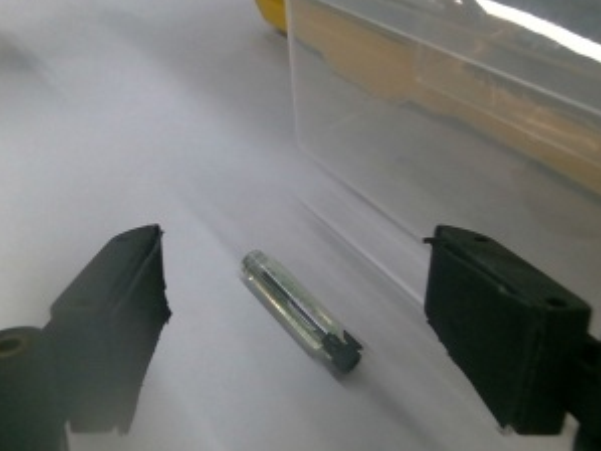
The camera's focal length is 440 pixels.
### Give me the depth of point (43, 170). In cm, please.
20.4 centimetres

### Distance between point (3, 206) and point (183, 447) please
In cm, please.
14.2 centimetres

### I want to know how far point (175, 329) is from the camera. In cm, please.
14.6 centimetres

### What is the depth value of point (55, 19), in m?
0.323 metres

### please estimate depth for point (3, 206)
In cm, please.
18.7 centimetres

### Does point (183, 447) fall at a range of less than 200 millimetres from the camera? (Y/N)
Y

